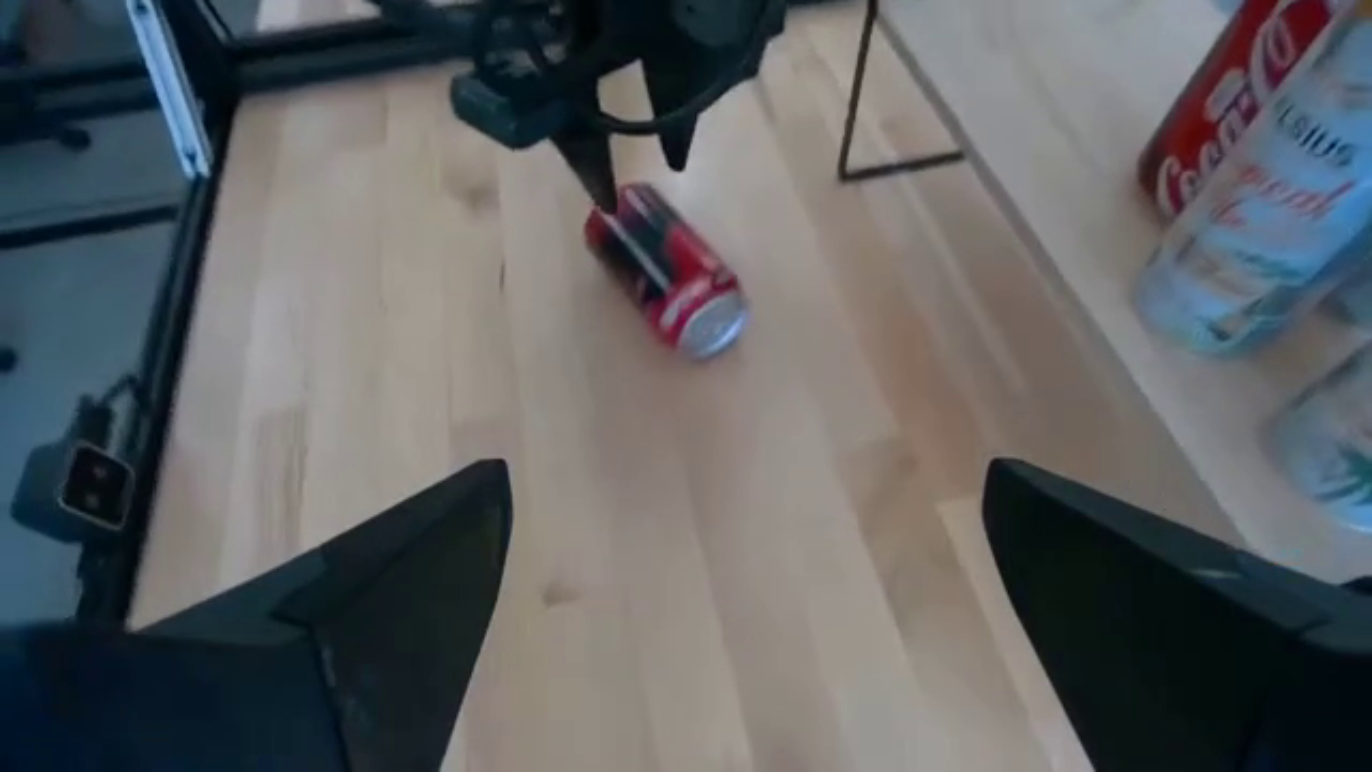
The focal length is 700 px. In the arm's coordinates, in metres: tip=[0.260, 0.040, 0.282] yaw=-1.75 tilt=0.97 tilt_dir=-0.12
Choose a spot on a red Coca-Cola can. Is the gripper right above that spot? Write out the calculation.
Red Coca-Cola can: pixel (1180, 151)
Where the gripper would land: (752, 756)
Gap right in the image ≈ 0.199 m
Gap up in the image ≈ 0.215 m
Image right, in the arm's axes = (cos(yaw), sin(yaw)) = (cos(-1.75), sin(-1.75)) = (-0.178, -0.984)
Image up, in the arm's axes = (-sin(yaw), cos(yaw)) = (0.984, -0.178)
Move = gap right · image right + gap up · image up = 0.199 · (-0.178, -0.984) + 0.215 · (0.984, -0.178) = (0.176, -0.234) m
Goal = tip + move = (0.260, 0.040) + (0.176, -0.234) = (0.436, -0.194) m
Distance to move = √(0.176² + (-0.234)²) = 0.293 m
Lined up (within 0.02 m)? 0.293 ≥ 0.02, so no
